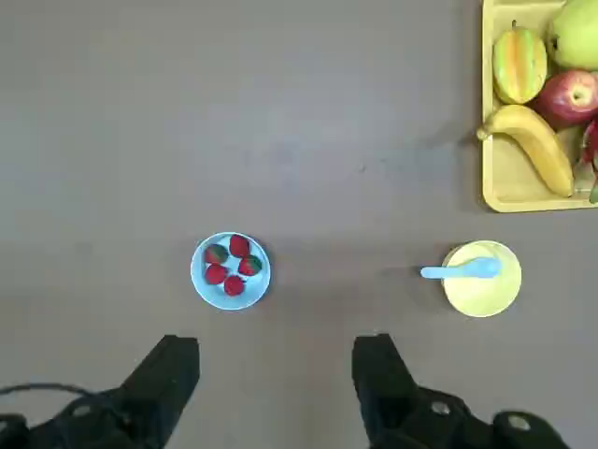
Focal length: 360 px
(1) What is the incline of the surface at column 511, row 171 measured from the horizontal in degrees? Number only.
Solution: 1
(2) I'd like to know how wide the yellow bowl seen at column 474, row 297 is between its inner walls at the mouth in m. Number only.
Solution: 0.107
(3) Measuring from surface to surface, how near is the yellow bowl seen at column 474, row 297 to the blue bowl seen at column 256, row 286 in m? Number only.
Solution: 0.261
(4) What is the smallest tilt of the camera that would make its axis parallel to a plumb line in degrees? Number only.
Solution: 7
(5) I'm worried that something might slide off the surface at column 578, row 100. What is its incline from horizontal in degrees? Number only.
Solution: 8
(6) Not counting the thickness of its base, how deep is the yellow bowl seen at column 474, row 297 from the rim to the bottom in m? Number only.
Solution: 0.040
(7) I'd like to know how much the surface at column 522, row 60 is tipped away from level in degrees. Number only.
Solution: 38
